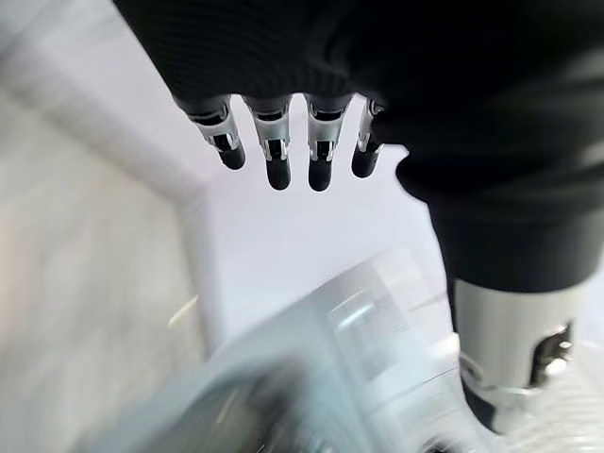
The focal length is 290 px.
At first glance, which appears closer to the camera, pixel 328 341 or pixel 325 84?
pixel 325 84

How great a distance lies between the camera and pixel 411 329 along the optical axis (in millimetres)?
434

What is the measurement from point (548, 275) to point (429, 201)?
0.094 ft

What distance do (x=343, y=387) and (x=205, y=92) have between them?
0.448 m

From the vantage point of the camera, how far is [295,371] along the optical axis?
48.5 centimetres

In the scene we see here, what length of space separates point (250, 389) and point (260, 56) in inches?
20.84

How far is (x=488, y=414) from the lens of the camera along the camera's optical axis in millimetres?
83

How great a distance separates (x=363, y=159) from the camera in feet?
0.604

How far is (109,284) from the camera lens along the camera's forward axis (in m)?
0.803

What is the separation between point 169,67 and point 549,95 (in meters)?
0.093

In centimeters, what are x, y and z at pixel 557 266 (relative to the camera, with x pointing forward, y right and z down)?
(6.1, 5.2, 0.5)

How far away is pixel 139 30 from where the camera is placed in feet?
0.258

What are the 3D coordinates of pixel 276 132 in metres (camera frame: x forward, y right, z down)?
(0.160, -0.018, -0.061)

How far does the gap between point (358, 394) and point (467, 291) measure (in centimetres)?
41.6

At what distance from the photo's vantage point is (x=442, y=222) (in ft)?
0.234

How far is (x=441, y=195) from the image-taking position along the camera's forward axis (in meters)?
0.066

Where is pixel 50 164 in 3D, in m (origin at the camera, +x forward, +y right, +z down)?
(0.822, -0.729, -0.226)

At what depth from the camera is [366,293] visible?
48.6 centimetres

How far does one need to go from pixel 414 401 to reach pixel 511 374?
0.386m

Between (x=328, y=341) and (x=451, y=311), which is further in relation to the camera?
(x=328, y=341)
